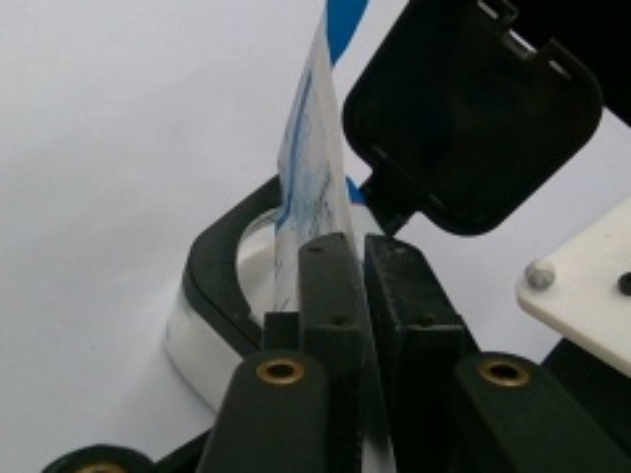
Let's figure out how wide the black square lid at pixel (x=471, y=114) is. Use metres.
About 0.073 metres
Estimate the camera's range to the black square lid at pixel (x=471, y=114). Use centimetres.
About 19.5 centimetres
